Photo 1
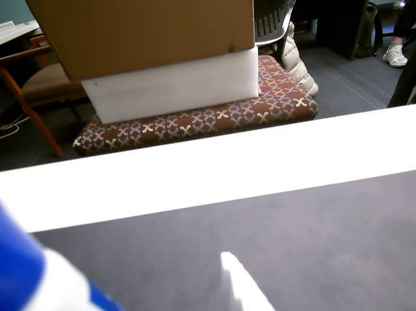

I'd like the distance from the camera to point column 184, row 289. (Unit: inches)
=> 4.6 inches.
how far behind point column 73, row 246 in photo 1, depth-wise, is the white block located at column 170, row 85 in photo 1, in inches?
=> 14.6 inches.
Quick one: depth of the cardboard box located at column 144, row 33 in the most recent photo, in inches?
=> 17.5 inches.
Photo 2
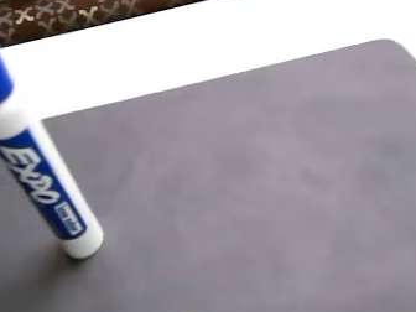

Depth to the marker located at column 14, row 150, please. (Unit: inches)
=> 4.9 inches.
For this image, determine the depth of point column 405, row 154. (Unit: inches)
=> 8.1 inches.
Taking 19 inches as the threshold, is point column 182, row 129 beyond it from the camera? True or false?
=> False.
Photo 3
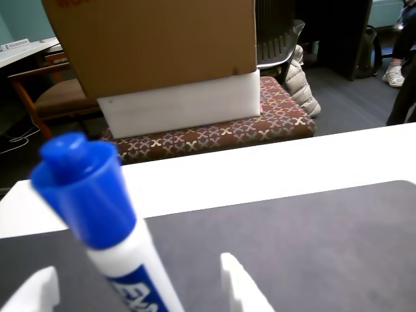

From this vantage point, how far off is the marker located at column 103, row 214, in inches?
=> 2.1 inches.
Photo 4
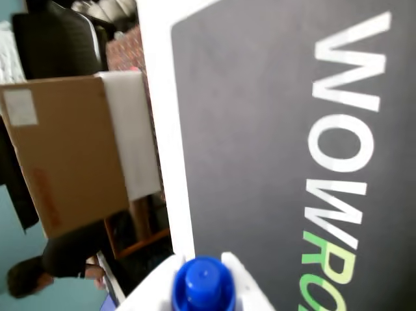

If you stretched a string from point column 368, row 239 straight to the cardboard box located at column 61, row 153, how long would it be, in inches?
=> 25.3 inches.
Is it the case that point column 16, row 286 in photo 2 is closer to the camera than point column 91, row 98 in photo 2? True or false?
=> True.
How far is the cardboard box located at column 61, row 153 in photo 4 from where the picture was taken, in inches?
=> 22.7 inches.
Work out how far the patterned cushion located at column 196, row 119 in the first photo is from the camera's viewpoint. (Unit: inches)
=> 20.9 inches.
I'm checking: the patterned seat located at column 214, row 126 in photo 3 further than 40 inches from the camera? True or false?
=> False.
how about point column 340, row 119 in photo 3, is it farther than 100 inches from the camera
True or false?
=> False.
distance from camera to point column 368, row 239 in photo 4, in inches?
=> 5.8 inches.
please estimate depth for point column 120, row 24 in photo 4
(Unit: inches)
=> 45.9 inches.
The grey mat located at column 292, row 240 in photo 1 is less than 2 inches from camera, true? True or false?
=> False.
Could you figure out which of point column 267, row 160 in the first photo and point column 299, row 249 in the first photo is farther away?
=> Point column 267, row 160 in the first photo.
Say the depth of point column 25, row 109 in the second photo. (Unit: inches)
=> 4.8 inches.
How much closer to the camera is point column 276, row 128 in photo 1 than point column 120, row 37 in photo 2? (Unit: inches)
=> 2.7 inches.
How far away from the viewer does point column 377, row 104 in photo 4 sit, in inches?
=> 5.0 inches.
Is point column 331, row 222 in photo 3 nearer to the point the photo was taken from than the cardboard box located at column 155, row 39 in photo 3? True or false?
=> True.
